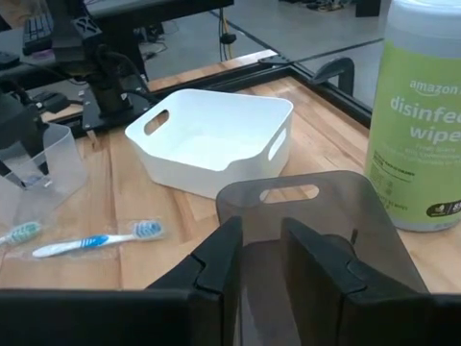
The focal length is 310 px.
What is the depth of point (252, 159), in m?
0.33
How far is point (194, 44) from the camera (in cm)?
360.1
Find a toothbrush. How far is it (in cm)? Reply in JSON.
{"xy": [147, 230], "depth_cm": 35.6}
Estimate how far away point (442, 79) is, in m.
0.22
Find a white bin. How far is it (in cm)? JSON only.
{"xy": [217, 145], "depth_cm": 48.6}
